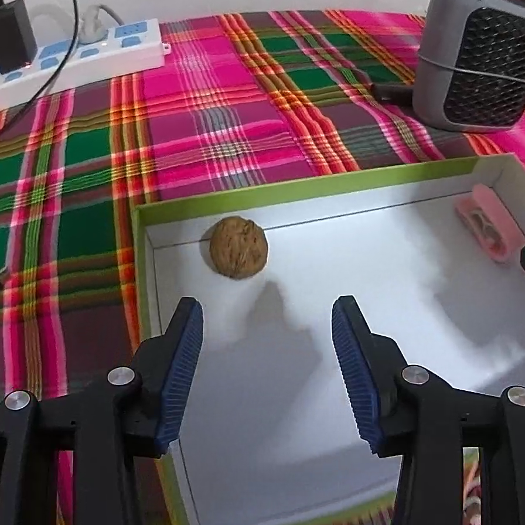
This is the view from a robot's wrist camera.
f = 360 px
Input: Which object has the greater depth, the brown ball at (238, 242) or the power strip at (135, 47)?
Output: power strip
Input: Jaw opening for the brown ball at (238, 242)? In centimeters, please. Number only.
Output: 2.7
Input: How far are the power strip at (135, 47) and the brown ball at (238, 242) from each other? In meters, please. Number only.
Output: 0.232
